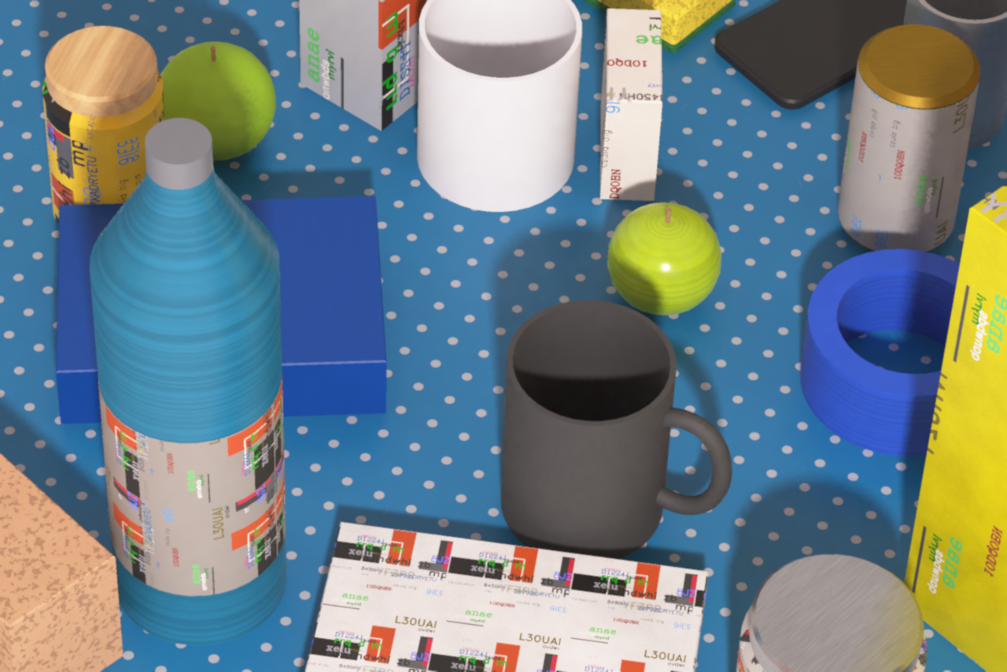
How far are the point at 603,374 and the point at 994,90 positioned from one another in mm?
328

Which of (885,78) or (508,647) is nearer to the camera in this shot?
(508,647)

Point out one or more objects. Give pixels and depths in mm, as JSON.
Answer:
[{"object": "box", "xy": [631, 105], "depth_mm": 1992}, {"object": "bottle", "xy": [191, 397], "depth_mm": 1687}]

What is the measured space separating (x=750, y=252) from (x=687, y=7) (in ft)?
0.574

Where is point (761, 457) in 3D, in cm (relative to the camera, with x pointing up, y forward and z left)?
(-6.4, 192.0, -13.7)

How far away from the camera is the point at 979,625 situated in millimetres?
1810

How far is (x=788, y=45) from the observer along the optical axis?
212.7 cm

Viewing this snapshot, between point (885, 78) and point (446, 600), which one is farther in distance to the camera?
point (885, 78)

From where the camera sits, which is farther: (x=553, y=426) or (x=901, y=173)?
(x=901, y=173)

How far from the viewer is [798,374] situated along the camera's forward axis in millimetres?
1961

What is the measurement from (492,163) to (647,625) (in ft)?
1.057

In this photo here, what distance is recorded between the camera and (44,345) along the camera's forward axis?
6.428ft

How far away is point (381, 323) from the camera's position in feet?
6.301

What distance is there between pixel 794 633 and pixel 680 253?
298 mm

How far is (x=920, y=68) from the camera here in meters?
1.950

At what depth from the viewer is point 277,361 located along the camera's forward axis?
67.60 inches

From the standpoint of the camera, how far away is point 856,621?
1.724m

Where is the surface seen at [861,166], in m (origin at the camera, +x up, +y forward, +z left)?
(0.093, 1.985, -0.196)
